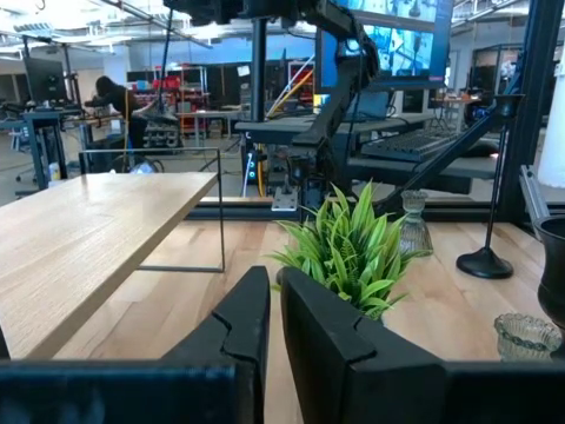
1. Please report the left/right offset of the plant from the gripper. In inches, please. Just the number. Positive means right.
+2.7
2. depth from camera for the plant
In inches, please. Just the number.
11.4
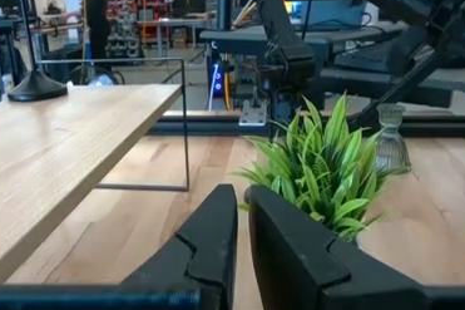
3. Please report the left/right offset of the plant from the gripper. In inches, please. Just the number. Use signs: + is right.
+2.8
4. depth from camera for the plant
In inches, please. Just the number.
11.3
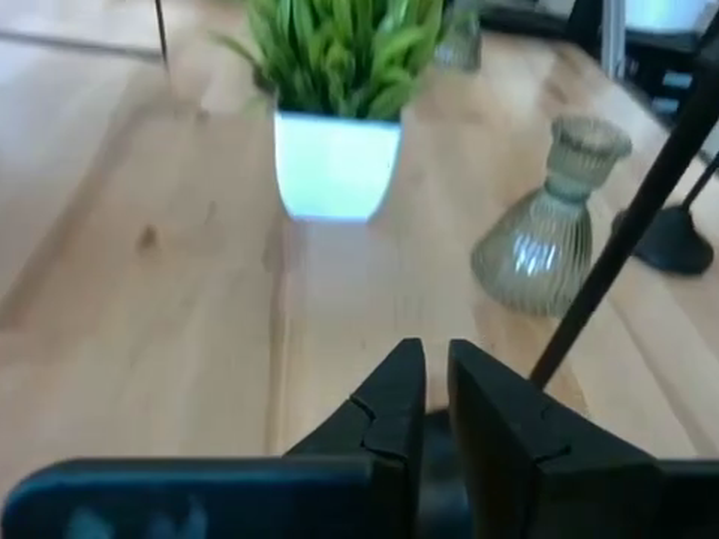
5. Please report the left/right offset of the plant from the gripper. In inches, please. Just the number. Positive means right.
-1.2
6. depth from camera for the plant
In inches, please. Just the number.
8.4
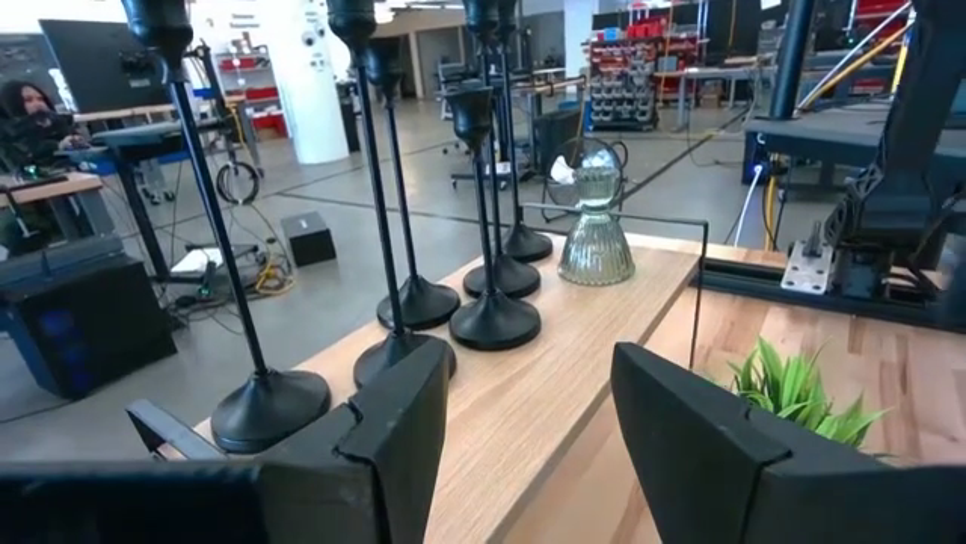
7. Please report the left/right offset of the plant from the gripper. In inches, please. Just the number. Use signs: + is right.
+6.2
8. depth from camera for the plant
In inches, please. Just the number.
11.1
